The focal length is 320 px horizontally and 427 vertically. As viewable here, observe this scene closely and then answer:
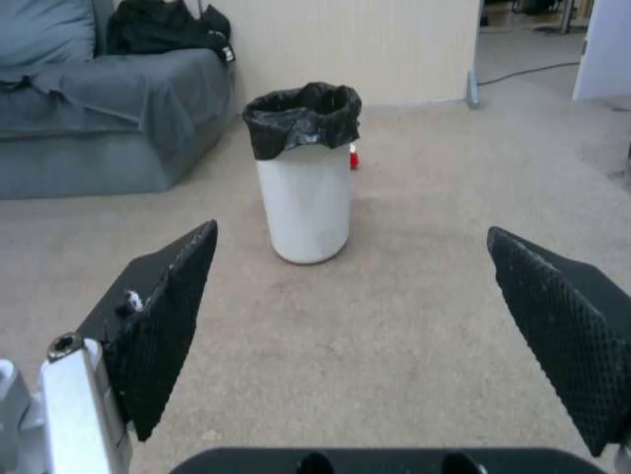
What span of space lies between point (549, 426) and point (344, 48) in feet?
4.801

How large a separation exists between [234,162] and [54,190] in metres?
0.635

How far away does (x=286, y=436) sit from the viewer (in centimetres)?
43.6

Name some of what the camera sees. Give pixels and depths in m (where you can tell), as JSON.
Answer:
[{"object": "packet", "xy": [354, 158]}, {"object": "bin", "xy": [305, 175], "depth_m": 0.643}]

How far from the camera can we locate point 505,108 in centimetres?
142.5

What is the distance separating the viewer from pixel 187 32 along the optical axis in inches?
56.83

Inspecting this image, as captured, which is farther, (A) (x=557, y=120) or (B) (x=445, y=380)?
(A) (x=557, y=120)

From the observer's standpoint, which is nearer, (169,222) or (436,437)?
(436,437)

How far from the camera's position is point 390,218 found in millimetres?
827

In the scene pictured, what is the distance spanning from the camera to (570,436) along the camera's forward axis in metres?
0.405

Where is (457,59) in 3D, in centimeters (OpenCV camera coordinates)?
(68.5, -64.9, 153.3)

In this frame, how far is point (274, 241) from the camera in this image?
0.745 meters

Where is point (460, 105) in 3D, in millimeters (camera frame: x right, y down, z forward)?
(691, -479, 1520)

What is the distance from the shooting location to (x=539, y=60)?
210.6cm

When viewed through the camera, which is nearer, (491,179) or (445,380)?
(445,380)

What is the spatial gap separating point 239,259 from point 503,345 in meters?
0.548

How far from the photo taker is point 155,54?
135.8 cm

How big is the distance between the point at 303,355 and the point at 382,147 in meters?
0.824
